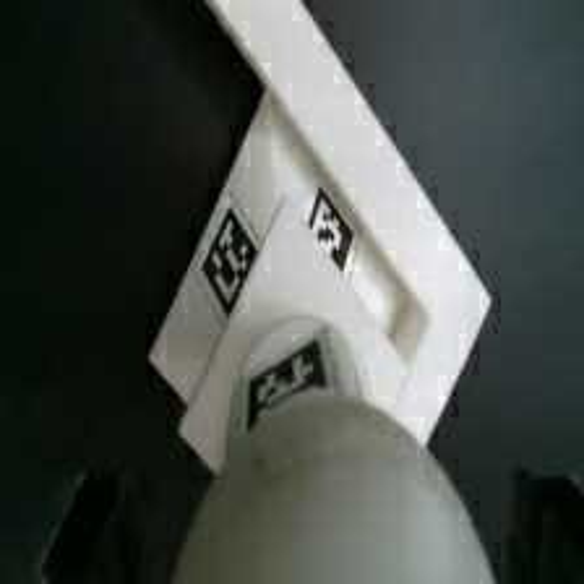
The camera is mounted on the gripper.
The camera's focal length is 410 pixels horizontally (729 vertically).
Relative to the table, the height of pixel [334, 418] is 13.1 centimetres.
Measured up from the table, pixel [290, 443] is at 13.3 centimetres.
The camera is 19.2 centimetres above the table.
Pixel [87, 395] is 0.0 centimetres above the table.
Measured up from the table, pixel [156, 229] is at 0.0 centimetres.
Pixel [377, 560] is 14.5 centimetres above the table.
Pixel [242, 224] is 1.8 centimetres above the table.
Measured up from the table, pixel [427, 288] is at 3.0 centimetres.
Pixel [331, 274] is 6.3 centimetres above the table.
